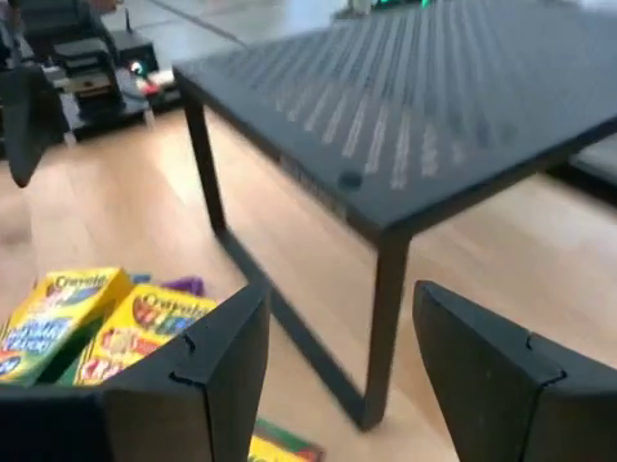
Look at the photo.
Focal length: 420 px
Input: How far from the surface at (542, 309) is the surface at (89, 34)?
A: 960 mm
B: 570 mm
Output: B
Input: is the surface at (139, 278) closer than 810 mm to the camera
A: Yes
B: No
Output: A
Input: How far from the surface at (362, 318) is the surface at (381, 94)?
A: 158 mm
B: 754 mm
C: 1647 mm
D: 345 mm
Output: A
